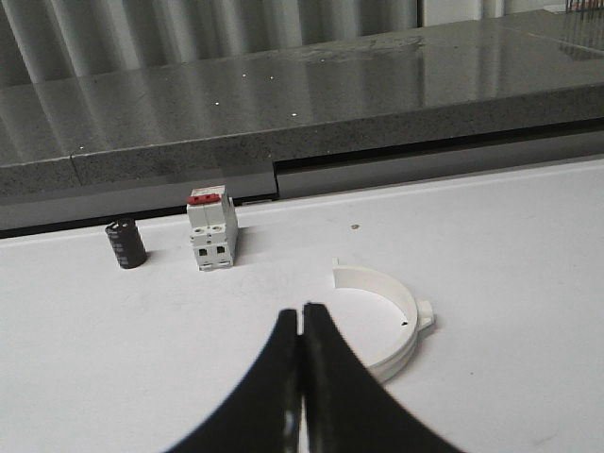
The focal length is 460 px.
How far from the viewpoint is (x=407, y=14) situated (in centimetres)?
103.4

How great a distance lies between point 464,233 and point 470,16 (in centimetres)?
76.4

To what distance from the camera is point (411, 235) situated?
0.485m

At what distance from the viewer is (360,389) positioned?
0.077 meters

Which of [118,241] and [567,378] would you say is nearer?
[567,378]

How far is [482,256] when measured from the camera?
43.8 centimetres

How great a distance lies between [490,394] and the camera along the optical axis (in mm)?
305

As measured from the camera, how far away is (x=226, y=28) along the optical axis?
1020mm

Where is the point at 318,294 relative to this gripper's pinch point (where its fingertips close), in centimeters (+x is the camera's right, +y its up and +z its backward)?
(1.5, -4.0, -30.4)

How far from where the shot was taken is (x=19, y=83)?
1082mm

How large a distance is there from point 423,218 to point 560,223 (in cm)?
13.2

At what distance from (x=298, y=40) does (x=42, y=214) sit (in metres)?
0.657

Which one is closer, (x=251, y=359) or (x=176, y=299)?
(x=251, y=359)

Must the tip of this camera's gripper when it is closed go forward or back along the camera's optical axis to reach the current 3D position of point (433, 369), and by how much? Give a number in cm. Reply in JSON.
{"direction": "forward", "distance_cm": 21.3}

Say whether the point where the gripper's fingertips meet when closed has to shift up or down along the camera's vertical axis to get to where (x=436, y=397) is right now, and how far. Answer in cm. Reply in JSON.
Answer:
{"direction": "down", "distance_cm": 8.8}

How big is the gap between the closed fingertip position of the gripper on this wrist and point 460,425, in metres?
0.220

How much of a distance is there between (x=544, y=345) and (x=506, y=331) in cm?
2.6

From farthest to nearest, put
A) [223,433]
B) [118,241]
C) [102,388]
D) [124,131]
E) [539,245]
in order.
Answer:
[124,131]
[118,241]
[539,245]
[102,388]
[223,433]

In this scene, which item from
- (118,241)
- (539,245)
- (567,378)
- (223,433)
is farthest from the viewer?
(118,241)

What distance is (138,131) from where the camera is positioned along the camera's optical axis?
1.985 ft

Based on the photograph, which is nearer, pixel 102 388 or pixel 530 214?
pixel 102 388

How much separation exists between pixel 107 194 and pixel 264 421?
559 mm

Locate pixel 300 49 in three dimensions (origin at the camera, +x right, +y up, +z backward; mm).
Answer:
(4, 357, -1005)

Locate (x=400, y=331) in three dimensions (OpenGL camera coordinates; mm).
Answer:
(80, -91, -366)

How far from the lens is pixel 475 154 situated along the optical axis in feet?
1.914

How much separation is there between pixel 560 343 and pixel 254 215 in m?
0.348

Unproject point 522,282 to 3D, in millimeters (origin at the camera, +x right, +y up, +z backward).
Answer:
(190, -57, -398)
